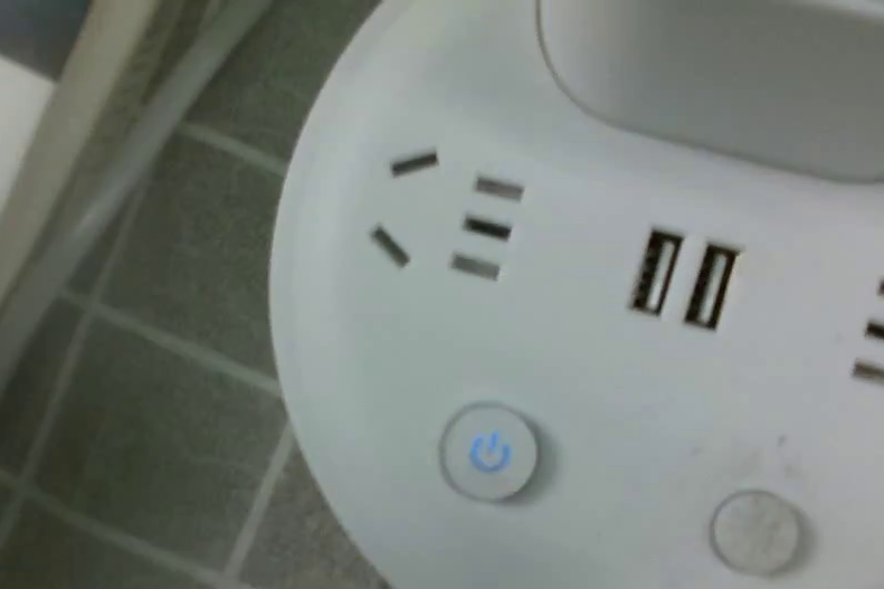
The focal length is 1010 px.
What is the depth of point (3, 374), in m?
0.192
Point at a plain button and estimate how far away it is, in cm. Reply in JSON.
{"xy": [758, 533], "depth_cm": 15.7}
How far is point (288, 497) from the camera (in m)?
0.197
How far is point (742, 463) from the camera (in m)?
0.158
